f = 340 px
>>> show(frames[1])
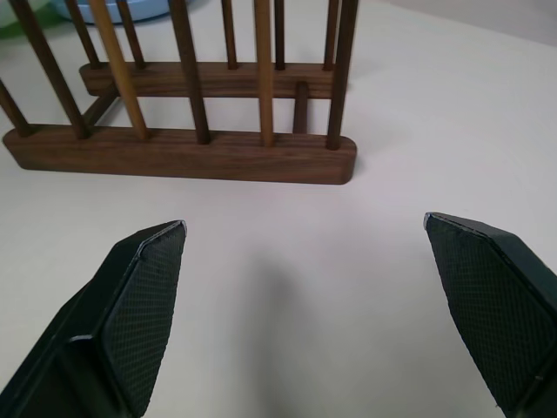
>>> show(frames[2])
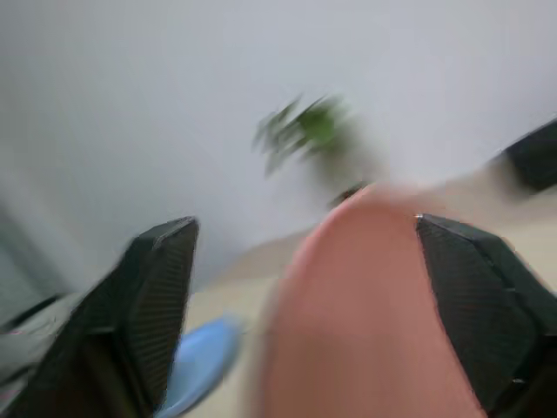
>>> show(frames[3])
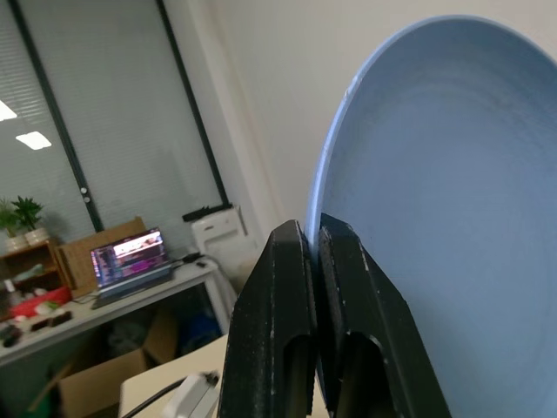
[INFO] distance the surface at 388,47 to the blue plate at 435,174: 0.054 meters
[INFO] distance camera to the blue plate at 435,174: 0.137 meters
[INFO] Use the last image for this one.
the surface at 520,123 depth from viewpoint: 0.161 meters
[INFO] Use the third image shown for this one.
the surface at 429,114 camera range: 0.137 meters
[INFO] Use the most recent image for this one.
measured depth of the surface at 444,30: 0.124 meters
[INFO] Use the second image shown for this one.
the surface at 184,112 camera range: 0.855 meters
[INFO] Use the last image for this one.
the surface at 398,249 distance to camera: 0.123 meters
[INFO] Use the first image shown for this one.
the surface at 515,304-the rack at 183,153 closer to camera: the surface at 515,304
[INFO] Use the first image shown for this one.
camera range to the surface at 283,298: 0.149 meters
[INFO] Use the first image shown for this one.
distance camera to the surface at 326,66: 0.262 meters
